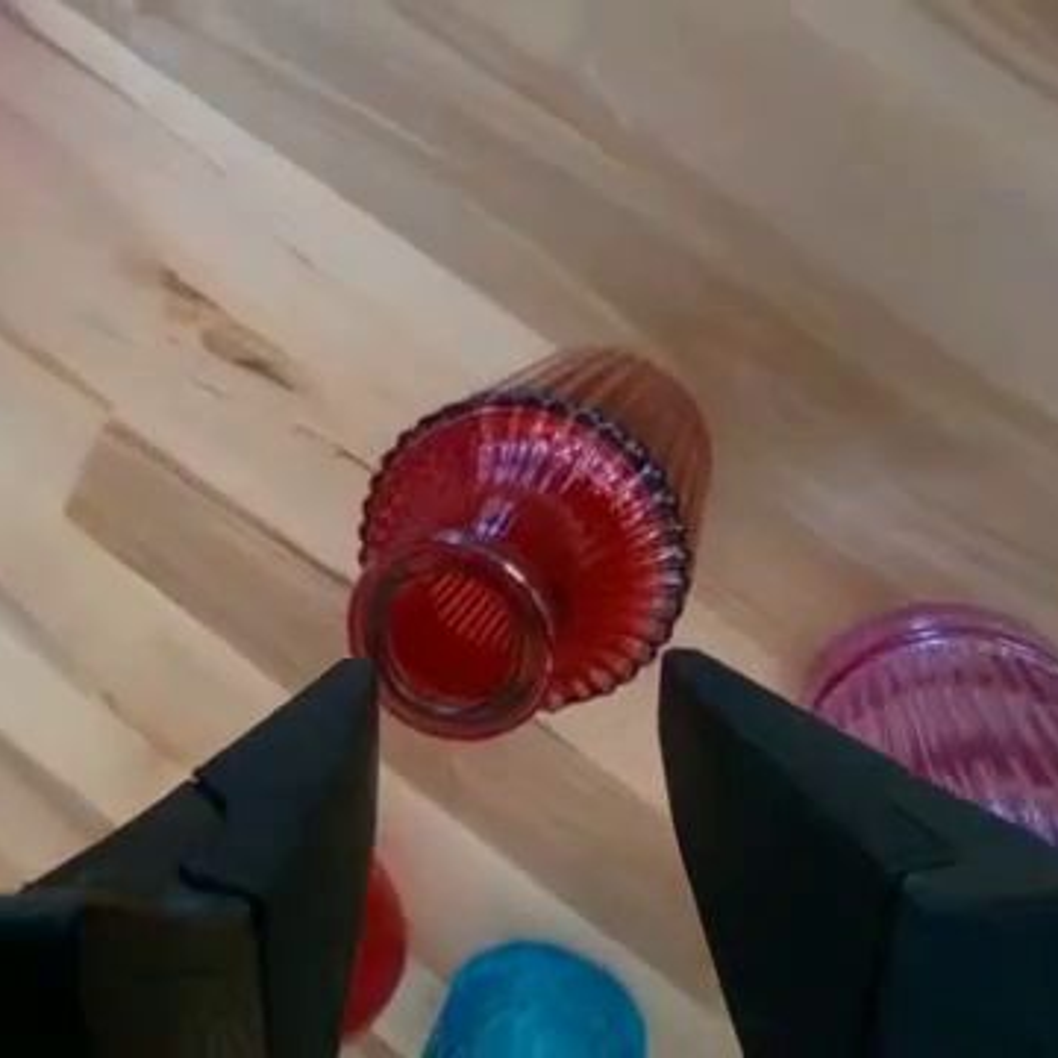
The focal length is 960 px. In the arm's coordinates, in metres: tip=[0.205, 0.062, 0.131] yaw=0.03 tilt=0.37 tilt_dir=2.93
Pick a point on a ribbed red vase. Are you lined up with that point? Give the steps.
Ribbed red vase: at (542, 486)
Spot straight below the gripper: (542, 667)
Gap right in the image ≈ -0.005 m
Gap up in the image ≈ 0.018 m
Image right, in the arm's axes = (cos(yaw), sin(yaw)) = (cos(0.03), sin(0.03)) = (1.000, 0.030)
Image up, in the arm's axes = (-sin(yaw), cos(yaw)) = (-0.030, 1.000)
Move = gap right · image right + gap up · image up = -0.005 · (1.000, 0.030) + 0.018 · (-0.030, 1.000) = (-0.006, 0.018) m
New position = tip + move = (0.205, 0.062) + (-0.006, 0.018) = (0.199, 0.080) m
Length of the move = √((-0.006)² + 0.018²) = 0.019 m
Lined up (within 0.02 m)? 0.019 < 0.02, so yes
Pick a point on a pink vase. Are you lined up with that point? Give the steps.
Pink vase: at (938, 680)
Spot straight below the gripper: (542, 667)
Gap right in the image ≈ 0.061 m
Gap up in the image ≈ -0.038 m
Image right, in the arm's axes = (cos(yaw), sin(yaw)) = (cos(0.03), sin(0.03)) = (1.000, 0.030)
Image up, in the arm's axes = (-sin(yaw), cos(yaw)) = (-0.030, 1.000)
Move = gap right · image right + gap up · image up = 0.061 · (1.000, 0.030) + (-0.038) · (-0.030, 1.000) = (0.062, -0.036) m
New position = tip + move = (0.205, 0.062) + (0.062, -0.036) = (0.267, 0.026) m
Length of the move = √(0.062² + (-0.036)²) = 0.072 m
Lined up (within 0.02 m)? 0.072 ≥ 0.02, so no
